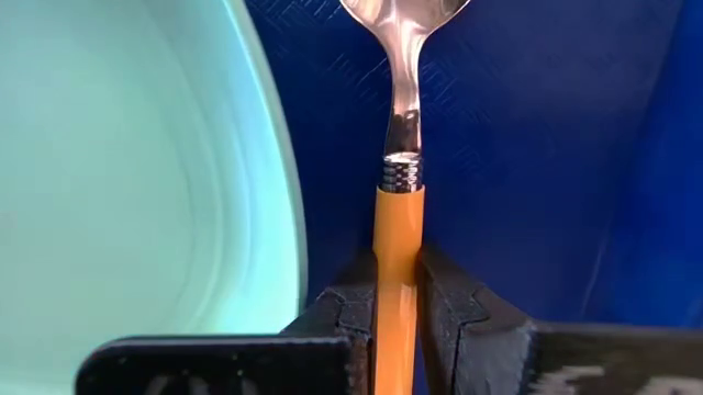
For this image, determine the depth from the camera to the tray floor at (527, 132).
3.8in
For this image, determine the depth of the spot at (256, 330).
4.5in
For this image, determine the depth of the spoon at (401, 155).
3.4in
